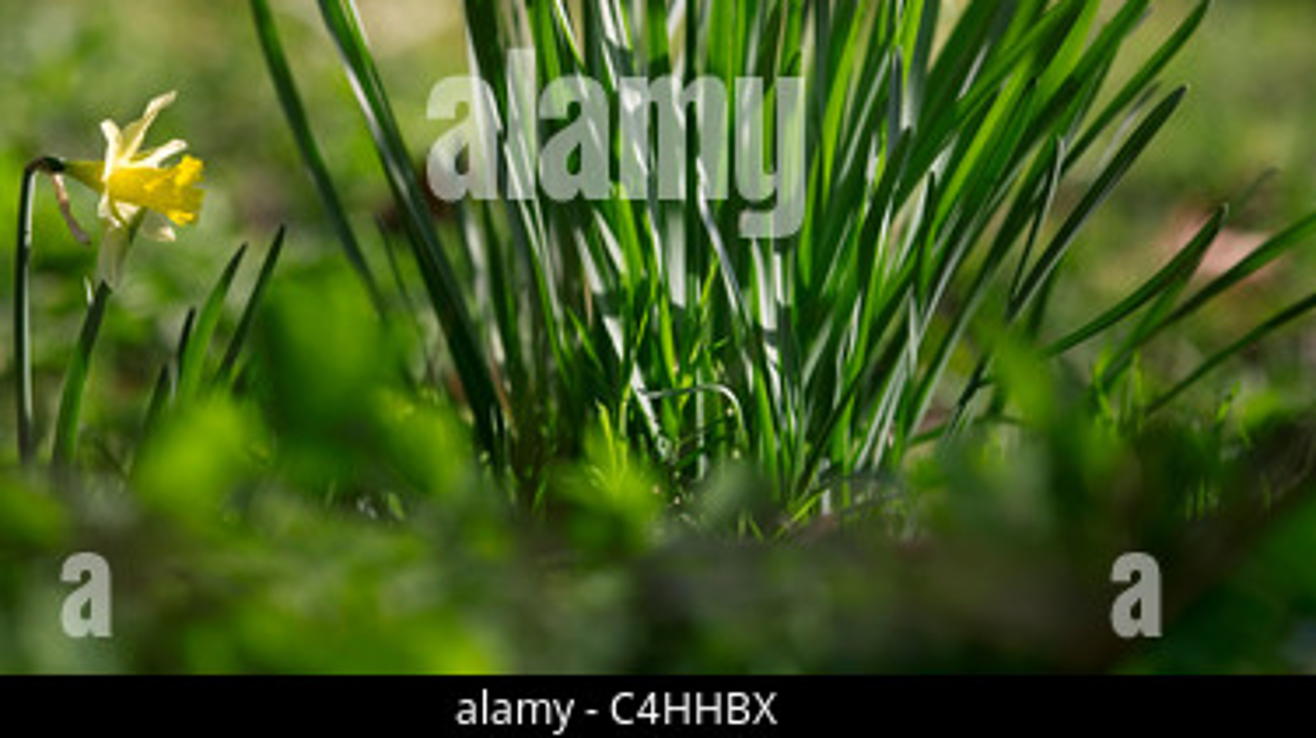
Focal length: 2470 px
Looking at the green stem at [26, 309], how wide is it? Tell me briefly. Answer: About 0.5 centimetres across.
Work out how far the green stem at [26, 309] is from the camera's viewpoint. Answer in a sentence. Answer: The camera is 81.1 centimetres from the green stem at [26, 309].
